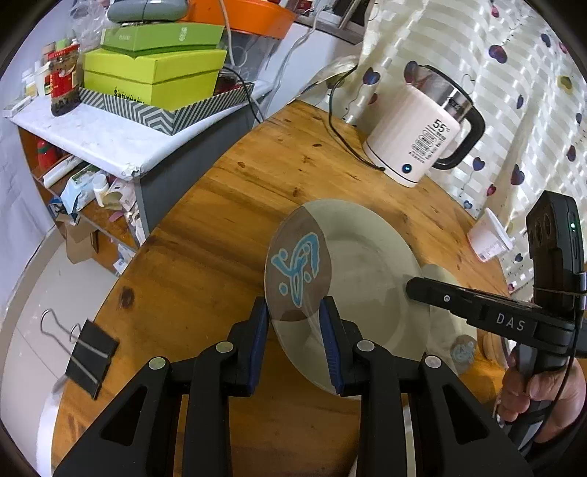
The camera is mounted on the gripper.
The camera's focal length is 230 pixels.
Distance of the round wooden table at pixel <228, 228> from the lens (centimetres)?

About 19.5 cm.

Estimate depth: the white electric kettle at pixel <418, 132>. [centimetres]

About 31.5 cm.

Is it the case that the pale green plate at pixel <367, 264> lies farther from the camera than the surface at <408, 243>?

No.

